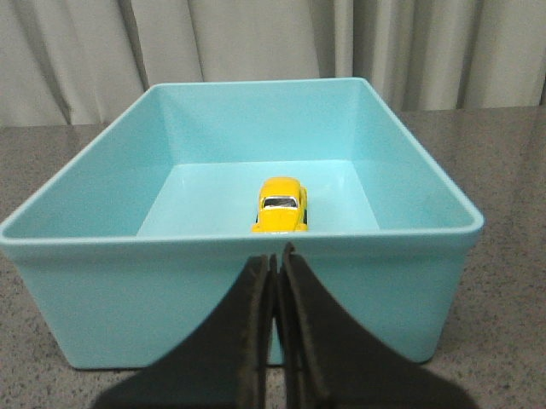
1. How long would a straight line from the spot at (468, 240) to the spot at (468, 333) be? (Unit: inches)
4.1 inches
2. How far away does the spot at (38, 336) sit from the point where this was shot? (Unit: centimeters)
28.0 centimeters
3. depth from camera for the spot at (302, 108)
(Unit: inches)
18.9 inches
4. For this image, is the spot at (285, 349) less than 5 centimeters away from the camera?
no
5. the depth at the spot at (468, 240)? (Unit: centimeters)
19.6 centimeters
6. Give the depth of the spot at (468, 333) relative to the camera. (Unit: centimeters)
26.8 centimeters
